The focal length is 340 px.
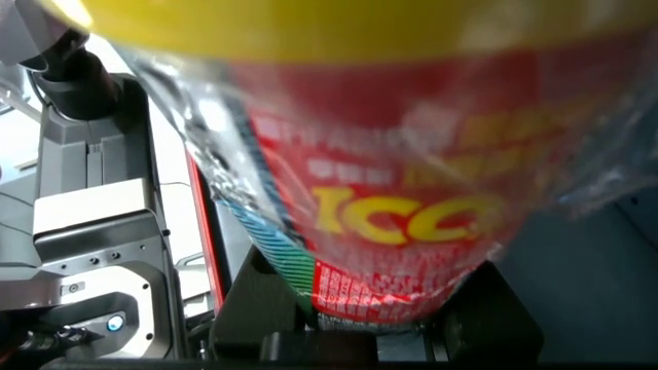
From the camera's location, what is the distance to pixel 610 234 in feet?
0.792

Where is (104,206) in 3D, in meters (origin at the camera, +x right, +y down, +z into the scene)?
(-0.292, 0.029, 0.436)

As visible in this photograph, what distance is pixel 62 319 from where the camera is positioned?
0.385 m

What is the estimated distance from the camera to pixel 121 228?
438 mm

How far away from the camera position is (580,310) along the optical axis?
0.224m

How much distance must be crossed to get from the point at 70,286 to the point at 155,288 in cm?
9.6

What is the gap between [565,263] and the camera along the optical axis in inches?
9.33

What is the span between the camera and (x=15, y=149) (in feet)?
4.742

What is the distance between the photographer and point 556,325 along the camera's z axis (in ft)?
0.728

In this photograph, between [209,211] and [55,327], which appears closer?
[209,211]

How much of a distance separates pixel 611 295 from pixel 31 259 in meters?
0.598

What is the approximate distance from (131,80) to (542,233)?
1.932 feet

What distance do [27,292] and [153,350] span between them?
0.157 metres

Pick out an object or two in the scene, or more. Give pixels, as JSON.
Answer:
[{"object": "held can", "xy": [380, 206]}]

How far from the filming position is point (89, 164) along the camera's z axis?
46.2cm

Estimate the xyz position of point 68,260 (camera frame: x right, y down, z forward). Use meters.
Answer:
(-0.331, 0.098, 0.426)

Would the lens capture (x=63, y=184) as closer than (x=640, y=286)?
No

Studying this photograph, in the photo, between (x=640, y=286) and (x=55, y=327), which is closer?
(x=640, y=286)
